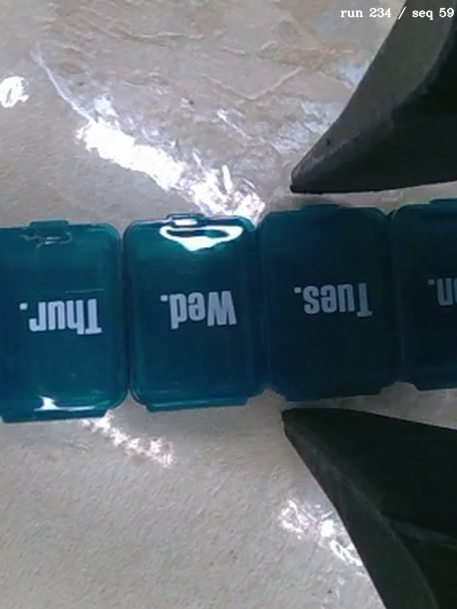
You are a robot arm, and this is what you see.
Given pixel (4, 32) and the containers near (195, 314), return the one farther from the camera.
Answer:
pixel (4, 32)
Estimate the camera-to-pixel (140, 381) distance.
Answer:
0.13 m
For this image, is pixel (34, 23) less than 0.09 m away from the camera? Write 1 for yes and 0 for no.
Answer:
0
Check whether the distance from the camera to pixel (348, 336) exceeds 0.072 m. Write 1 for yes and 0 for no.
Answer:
1
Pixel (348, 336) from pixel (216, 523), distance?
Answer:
0.06 m
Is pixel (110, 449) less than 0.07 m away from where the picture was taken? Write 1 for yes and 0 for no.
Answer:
0
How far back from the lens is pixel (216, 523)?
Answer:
0.15 m
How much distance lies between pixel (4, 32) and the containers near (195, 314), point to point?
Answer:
0.09 m
